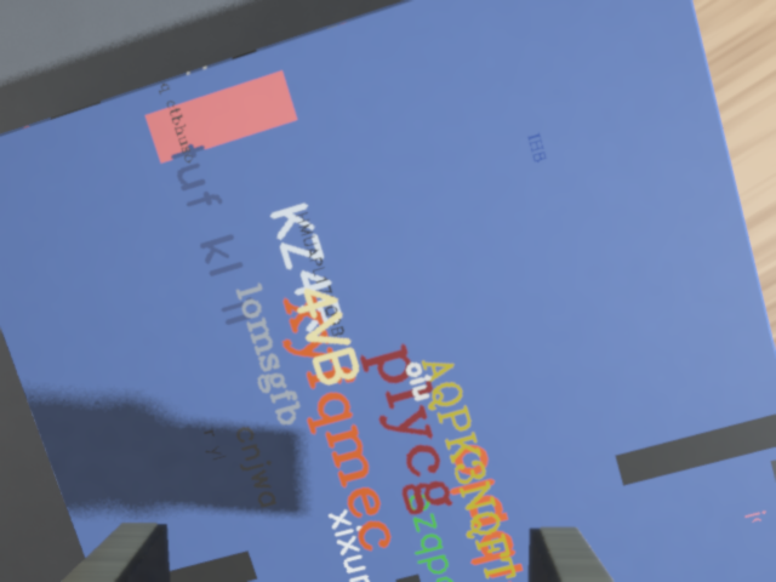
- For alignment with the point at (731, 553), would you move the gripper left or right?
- Right.
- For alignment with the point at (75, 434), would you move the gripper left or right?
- Left.
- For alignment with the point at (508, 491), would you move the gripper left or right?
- Right.
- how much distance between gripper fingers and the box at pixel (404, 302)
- 0.058 metres.
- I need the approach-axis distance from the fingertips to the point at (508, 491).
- 0.035 metres.
